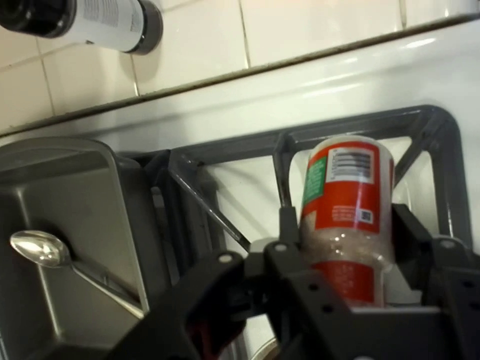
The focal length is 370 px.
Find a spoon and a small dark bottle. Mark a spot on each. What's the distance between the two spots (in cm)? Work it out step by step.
Spoon: pixel (34, 244), depth ≈ 36.0 cm
Small dark bottle: pixel (117, 24), depth ≈ 26.2 cm
Difference in the image plane ≈ 21.4 cm
Depth difference = 36.0 − 26.2 = 9.8 cm
Distance = √(difference in the image plane² + depth difference²) = √(21.4² + 9.8²) = 23.5 cm
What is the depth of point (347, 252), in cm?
14.1
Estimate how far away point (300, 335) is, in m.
0.088
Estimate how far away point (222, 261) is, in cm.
11.4
